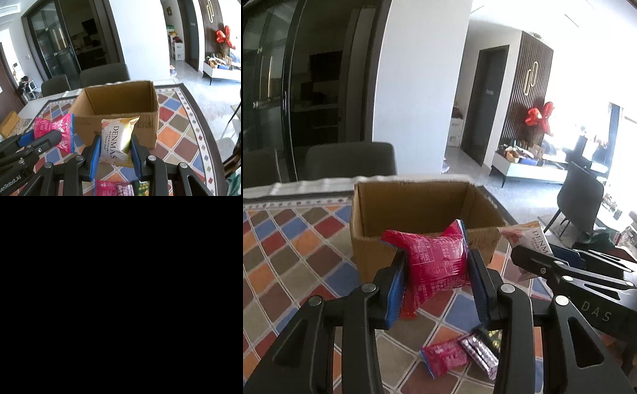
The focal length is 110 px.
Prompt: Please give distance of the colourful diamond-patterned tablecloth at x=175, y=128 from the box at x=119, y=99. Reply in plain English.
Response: Around 0.22 m, point to point.

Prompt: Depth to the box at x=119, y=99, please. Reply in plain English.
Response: I'd say 0.37 m.

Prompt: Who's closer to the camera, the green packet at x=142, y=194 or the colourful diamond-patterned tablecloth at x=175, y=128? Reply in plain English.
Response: It's the green packet.

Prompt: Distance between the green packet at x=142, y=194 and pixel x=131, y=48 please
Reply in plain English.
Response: Looks like 1.38 m.

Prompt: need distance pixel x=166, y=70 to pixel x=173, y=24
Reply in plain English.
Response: roughly 2.94 m

